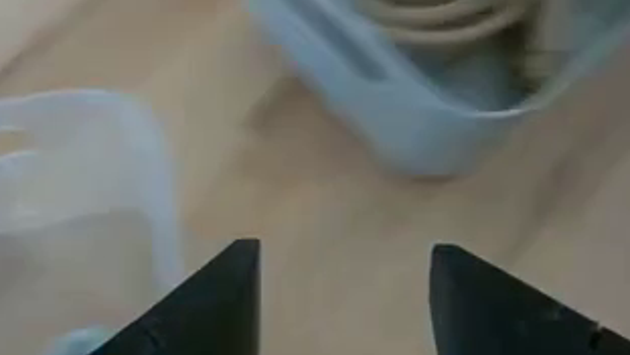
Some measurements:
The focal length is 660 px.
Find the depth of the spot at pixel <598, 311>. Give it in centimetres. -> Looks like 27.8 centimeters.
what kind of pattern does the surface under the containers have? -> Light wood grain
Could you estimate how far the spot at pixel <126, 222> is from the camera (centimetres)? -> I'd estimate 26.8 centimeters.
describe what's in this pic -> A blurry close-up from a gripper with two dark fingers over a light wood-look surface, with a translucent whitish container on the left and a blue-grey one holding something coiled and beige at the top right.
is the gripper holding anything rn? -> No, the fingers are open with nothing between them.
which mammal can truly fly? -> The bat
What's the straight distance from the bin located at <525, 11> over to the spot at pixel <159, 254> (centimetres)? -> Best guess: 17.8 centimeters.
